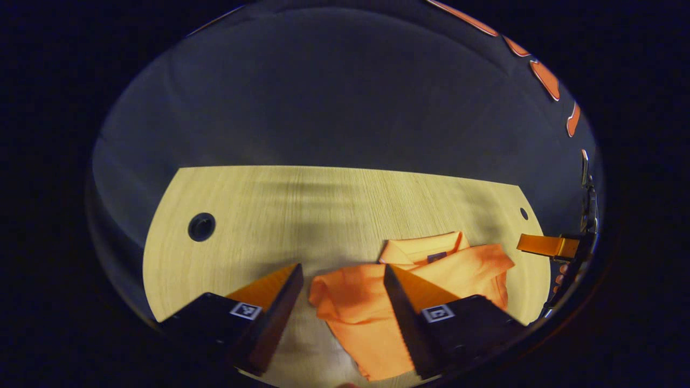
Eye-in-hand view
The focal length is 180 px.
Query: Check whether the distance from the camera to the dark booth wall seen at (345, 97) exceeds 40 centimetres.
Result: no
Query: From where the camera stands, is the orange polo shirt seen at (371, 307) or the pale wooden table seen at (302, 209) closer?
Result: orange polo shirt
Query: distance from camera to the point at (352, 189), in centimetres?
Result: 31.9
